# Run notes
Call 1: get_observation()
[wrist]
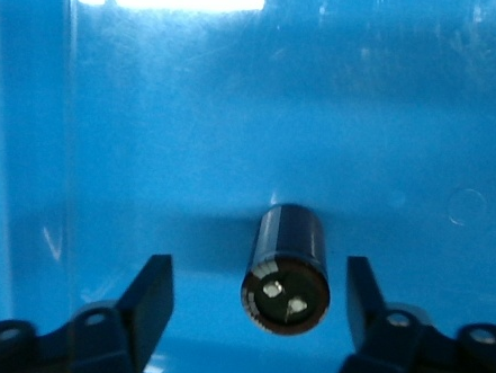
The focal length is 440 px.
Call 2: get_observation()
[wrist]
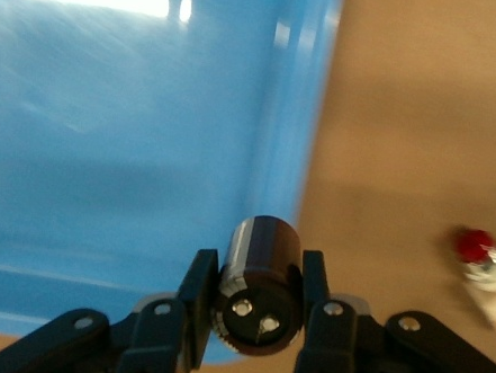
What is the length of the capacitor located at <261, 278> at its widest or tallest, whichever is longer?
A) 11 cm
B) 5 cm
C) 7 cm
B
